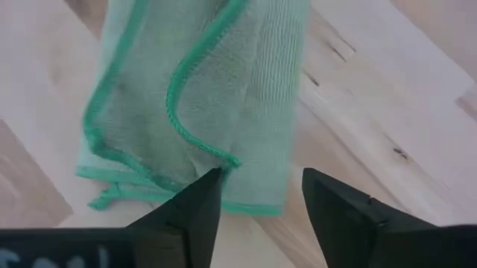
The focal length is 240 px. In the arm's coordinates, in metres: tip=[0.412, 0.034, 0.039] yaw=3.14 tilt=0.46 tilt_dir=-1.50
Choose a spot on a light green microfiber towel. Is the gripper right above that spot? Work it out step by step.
Light green microfiber towel: pixel (189, 114)
Where the gripper would land: (257, 171)
Error right in the image ≈ -0.045 m
Error up in the image ≈ 0.038 m
Image right, in the arm's axes = (cos(yaw), sin(yaw)) = (cos(3.14), sin(3.14)) = (-1.000, 0.002)
Image up, in the arm's axes = (-sin(yaw), cos(yaw)) = (-0.002, -1.000)
Move = error right × image right + error up × image up = -0.045 × (-1.000, 0.002) + 0.038 × (-0.002, -1.000) = (0.045, -0.038) m
Target = tip + move = (0.412, 0.034) + (0.045, -0.038) = (0.457, -0.004) m
Length of the move = √(0.045² + (-0.038)²) = 0.059 m
Lined up (within 0.02 m)? 0.059 ≥ 0.02, so no
